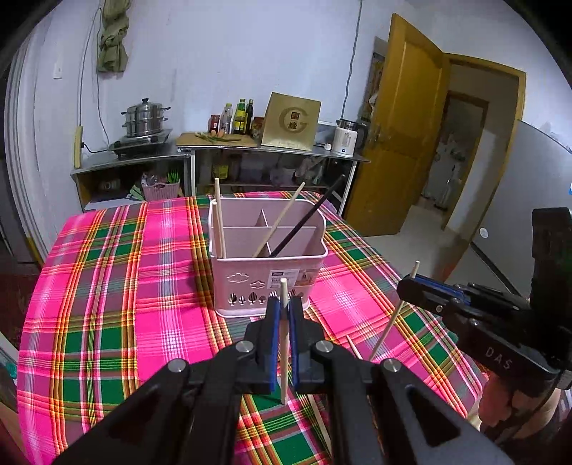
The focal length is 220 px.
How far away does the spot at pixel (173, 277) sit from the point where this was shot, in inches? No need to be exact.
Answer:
13
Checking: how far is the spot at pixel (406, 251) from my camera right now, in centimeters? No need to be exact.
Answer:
186
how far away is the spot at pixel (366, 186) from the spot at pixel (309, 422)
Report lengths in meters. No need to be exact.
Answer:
1.62
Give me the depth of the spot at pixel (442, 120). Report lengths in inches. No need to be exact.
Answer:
90
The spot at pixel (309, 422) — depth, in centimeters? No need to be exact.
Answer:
19
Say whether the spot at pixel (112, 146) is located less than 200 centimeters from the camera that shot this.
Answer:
Yes
